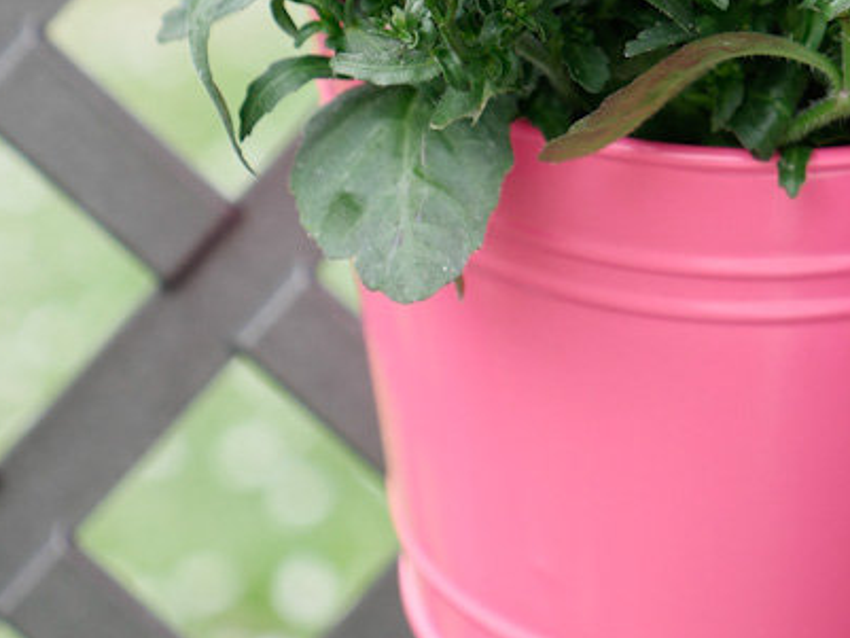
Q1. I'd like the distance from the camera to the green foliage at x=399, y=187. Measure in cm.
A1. Roughly 51.2 cm from the viewpoint.

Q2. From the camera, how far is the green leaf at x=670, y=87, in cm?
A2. 50.7 cm, roughly.

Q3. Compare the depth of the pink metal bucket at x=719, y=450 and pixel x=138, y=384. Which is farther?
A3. pixel x=138, y=384

